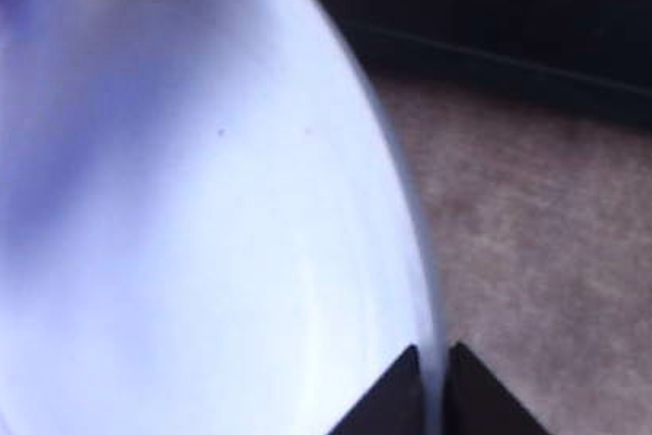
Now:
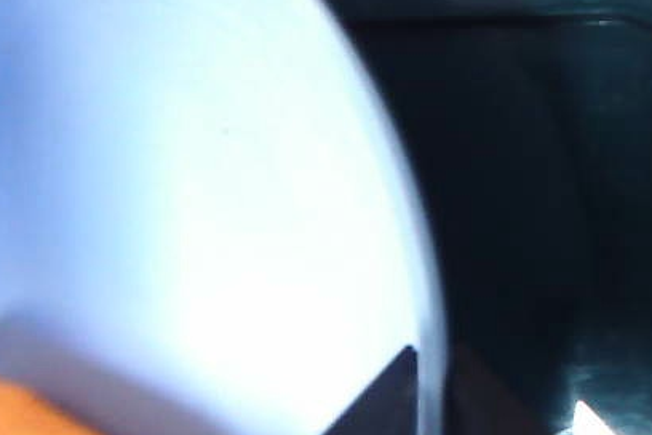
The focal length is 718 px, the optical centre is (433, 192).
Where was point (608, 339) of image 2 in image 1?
out of view
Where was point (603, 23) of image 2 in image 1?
out of view
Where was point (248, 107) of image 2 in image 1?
out of view
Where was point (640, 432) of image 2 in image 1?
out of view
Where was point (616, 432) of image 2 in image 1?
out of view
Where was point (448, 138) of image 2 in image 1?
out of view
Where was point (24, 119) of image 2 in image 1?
out of view
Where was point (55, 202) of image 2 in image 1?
out of view
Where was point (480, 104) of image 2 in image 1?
out of view
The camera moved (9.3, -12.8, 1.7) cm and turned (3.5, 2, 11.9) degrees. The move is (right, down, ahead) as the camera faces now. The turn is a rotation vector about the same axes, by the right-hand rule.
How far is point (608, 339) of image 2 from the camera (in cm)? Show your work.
In image 1: out of view, so can't triangulate
Estimated depth ≈ 13.6 cm
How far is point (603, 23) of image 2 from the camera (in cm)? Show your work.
In image 1: out of view, so can't triangulate
Estimated depth ≈ 13.3 cm
